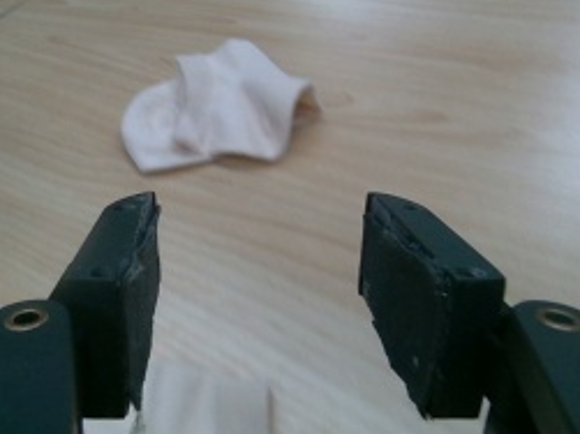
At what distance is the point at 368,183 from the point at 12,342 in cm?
19.7

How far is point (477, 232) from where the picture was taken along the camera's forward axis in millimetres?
217

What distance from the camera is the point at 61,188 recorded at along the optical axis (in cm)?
25.8

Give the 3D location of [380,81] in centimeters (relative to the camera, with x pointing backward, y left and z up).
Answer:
(-29.4, -5.0, 7.7)

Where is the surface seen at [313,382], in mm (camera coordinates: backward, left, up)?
(-179, -7, -57)

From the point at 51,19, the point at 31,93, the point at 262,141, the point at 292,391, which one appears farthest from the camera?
the point at 51,19

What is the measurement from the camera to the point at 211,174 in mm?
254

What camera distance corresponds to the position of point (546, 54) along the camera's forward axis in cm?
29.5

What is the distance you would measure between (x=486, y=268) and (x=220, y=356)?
13.1cm

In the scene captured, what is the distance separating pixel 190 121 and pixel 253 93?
0.119 feet

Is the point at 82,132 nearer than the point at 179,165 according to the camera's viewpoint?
No

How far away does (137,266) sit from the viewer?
2.90 inches

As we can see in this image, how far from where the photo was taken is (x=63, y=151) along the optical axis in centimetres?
27.9

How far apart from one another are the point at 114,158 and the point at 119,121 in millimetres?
35

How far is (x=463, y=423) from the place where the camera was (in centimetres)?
16.7

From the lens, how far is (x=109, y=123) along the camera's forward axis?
0.293m

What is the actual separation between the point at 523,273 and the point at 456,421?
0.215 feet

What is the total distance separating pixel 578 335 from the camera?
70mm

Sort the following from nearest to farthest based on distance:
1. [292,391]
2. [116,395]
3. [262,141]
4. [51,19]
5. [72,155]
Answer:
[116,395]
[292,391]
[262,141]
[72,155]
[51,19]

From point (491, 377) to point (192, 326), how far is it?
0.453ft

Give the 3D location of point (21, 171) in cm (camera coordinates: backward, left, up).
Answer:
(-27.0, 15.4, 2.6)

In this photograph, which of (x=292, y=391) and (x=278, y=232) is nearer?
(x=292, y=391)

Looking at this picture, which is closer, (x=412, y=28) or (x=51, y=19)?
(x=412, y=28)
